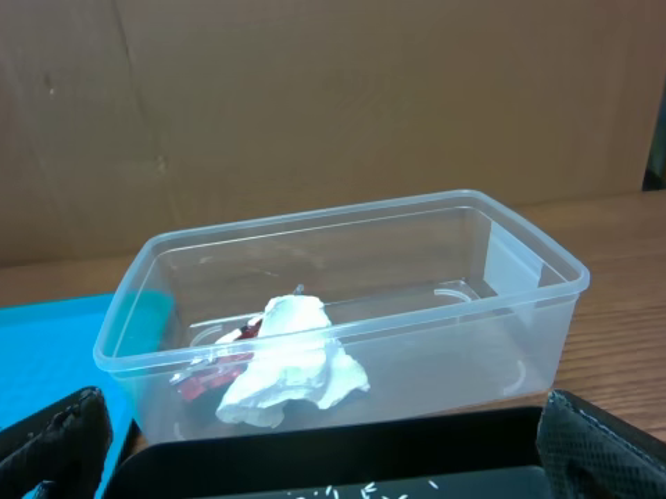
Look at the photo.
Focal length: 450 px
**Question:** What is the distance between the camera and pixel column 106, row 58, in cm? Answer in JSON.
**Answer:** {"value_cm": 51.2}

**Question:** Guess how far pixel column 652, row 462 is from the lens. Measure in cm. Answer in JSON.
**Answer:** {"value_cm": 6.5}

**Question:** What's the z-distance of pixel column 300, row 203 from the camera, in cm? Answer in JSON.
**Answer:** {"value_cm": 61.6}

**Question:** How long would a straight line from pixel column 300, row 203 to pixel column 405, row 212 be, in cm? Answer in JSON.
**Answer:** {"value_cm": 21.7}

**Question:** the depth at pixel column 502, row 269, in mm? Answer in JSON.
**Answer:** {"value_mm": 398}

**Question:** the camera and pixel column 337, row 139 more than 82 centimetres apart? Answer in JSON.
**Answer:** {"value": false}

